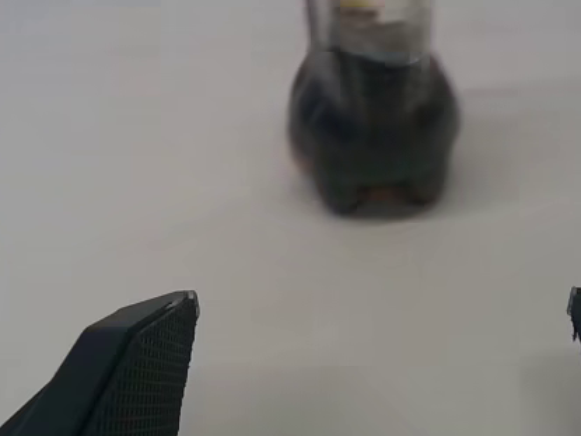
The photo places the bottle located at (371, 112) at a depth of 14.2 centimetres.
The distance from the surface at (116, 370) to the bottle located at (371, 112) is 9.6 centimetres.
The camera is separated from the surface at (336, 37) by 13.5 centimetres.
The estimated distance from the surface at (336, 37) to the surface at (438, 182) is 5.5 centimetres.
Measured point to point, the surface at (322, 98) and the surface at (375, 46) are 1.9 centimetres apart.
